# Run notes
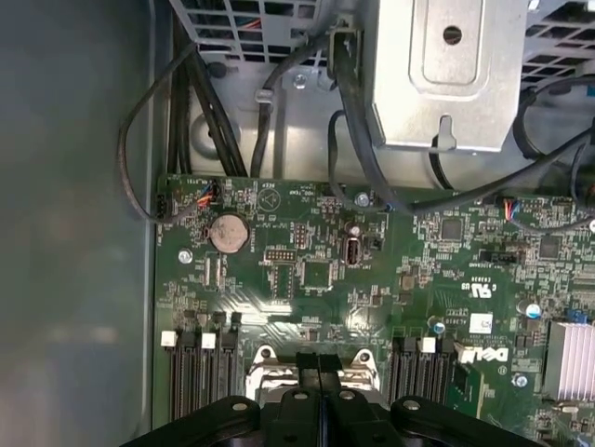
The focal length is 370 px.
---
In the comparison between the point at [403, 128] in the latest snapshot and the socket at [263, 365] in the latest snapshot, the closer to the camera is the point at [403, 128] in the latest snapshot.
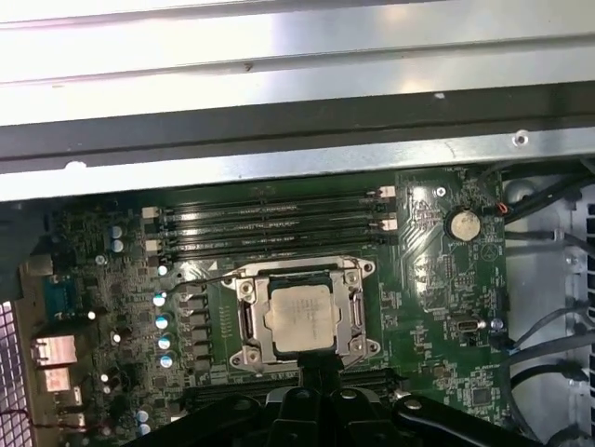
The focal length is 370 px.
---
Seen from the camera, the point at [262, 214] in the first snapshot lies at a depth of 0.203 m.
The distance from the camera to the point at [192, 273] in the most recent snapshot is 0.247 m.
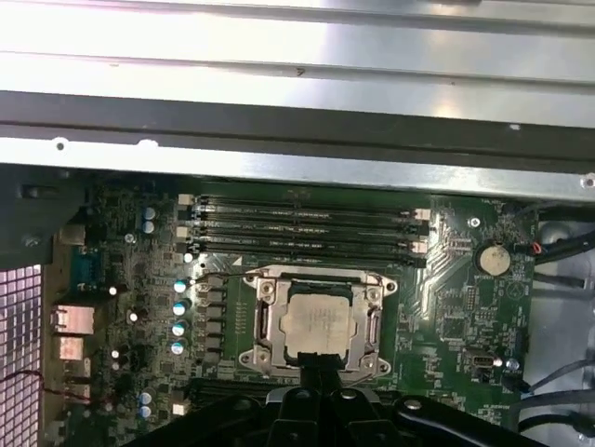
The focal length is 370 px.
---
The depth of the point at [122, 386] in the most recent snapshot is 0.249 m.
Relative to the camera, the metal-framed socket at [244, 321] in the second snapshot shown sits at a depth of 0.246 m.
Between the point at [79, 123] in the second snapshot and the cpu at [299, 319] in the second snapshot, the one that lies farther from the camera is the cpu at [299, 319] in the second snapshot.
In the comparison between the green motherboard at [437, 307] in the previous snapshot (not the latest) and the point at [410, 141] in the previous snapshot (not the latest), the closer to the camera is the point at [410, 141] in the previous snapshot (not the latest).
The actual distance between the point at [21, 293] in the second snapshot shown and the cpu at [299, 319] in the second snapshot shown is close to 0.168 m.
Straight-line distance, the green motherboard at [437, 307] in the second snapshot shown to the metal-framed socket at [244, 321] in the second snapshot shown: 0.134 m.
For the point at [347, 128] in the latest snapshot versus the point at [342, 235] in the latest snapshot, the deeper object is the point at [342, 235] in the latest snapshot.
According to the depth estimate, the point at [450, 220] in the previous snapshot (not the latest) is 0.247 m from the camera.
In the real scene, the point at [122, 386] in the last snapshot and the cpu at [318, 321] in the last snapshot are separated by 0.142 m, point to point.
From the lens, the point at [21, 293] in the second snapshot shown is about 0.214 m away.
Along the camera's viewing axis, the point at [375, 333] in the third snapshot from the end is 0.210 m out.
